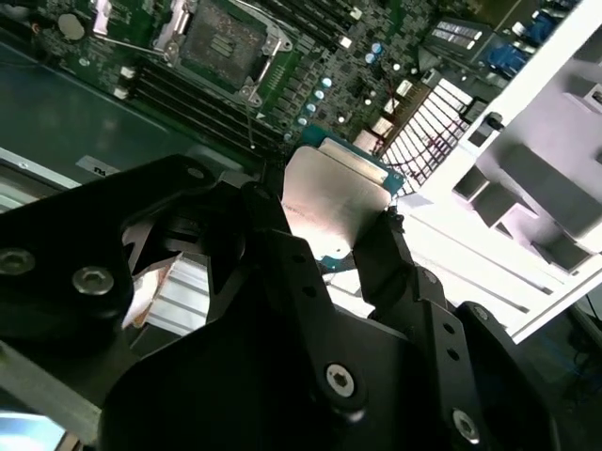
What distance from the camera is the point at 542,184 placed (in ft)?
1.07

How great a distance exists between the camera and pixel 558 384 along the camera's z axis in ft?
6.35

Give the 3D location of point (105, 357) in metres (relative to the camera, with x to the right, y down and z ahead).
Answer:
(-0.032, 0.022, 0.062)

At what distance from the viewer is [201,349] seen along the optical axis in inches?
2.58

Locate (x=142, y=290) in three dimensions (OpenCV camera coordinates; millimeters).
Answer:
(-188, 80, 445)

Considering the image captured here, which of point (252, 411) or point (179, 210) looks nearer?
point (252, 411)

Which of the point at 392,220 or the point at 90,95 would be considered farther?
the point at 90,95

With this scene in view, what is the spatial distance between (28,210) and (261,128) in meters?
0.29

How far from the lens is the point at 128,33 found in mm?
307

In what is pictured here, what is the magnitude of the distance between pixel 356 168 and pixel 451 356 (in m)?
0.07

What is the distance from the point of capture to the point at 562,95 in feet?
1.14

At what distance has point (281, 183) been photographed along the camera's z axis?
0.410 ft

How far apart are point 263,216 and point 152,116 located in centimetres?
29.3

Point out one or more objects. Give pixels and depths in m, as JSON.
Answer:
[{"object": "cpu", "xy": [334, 202], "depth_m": 0.143}]

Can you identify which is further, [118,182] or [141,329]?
[141,329]

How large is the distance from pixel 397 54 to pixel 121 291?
31.7cm

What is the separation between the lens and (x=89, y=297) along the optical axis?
0.06 metres

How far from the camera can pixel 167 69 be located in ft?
1.05
